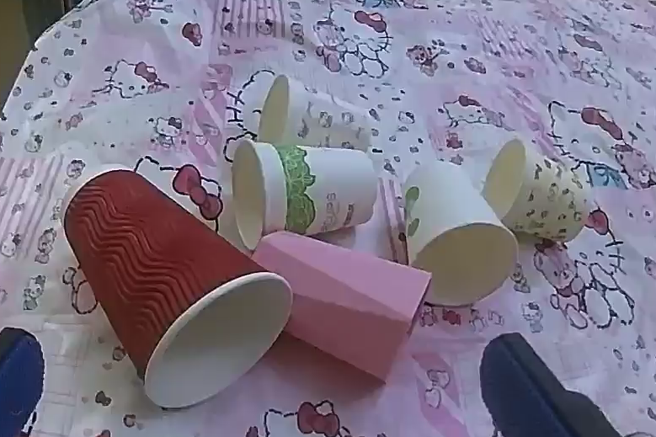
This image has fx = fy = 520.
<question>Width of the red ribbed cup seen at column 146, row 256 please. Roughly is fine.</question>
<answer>0.07 m</answer>
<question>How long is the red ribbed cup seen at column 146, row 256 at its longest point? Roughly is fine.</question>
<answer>0.13 m</answer>
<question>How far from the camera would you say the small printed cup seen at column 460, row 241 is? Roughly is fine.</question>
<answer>0.29 m</answer>
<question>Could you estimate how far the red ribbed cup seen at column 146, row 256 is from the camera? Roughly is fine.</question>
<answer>0.24 m</answer>
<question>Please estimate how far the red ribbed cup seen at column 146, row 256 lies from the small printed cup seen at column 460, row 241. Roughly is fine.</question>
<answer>0.18 m</answer>
